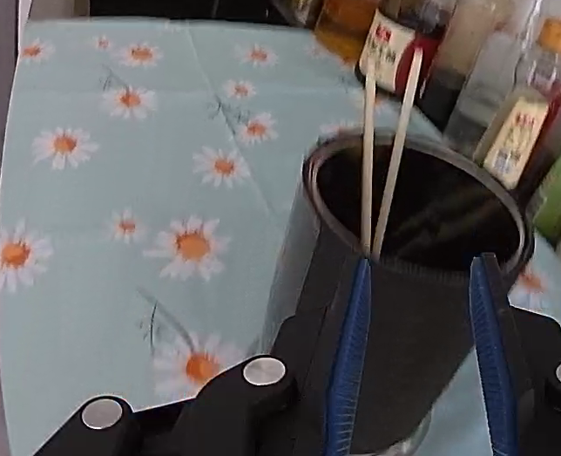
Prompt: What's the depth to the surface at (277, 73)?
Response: 25.3 in

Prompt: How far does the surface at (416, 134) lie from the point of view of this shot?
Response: 23.5 in

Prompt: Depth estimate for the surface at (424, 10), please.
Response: 23.1 in

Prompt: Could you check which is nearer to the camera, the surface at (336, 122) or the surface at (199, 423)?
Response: the surface at (199, 423)

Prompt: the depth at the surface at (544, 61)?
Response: 16.3 in

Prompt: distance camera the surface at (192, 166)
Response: 18.7 in

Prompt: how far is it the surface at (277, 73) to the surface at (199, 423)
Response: 23.8 in

